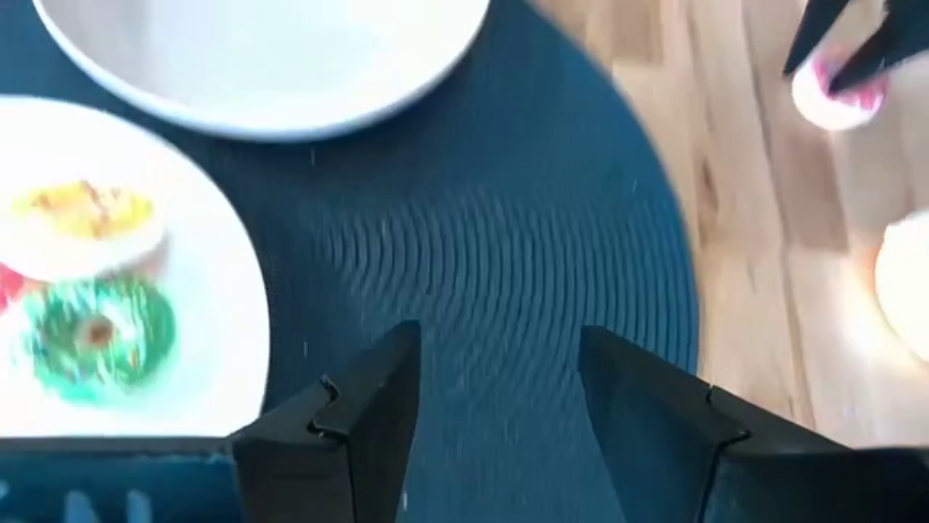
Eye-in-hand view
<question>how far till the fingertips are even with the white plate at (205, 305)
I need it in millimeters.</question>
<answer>~66 mm</answer>
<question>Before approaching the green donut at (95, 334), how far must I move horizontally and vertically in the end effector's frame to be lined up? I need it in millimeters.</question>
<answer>left: 138 mm and down: 21 mm</answer>
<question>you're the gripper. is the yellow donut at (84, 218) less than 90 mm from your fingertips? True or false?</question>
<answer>false</answer>
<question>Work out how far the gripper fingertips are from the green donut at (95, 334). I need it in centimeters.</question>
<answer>~14.7 cm</answer>
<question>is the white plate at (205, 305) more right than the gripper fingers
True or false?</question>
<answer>false</answer>
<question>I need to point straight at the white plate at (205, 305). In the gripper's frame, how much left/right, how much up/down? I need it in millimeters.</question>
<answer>left: 111 mm and down: 20 mm</answer>
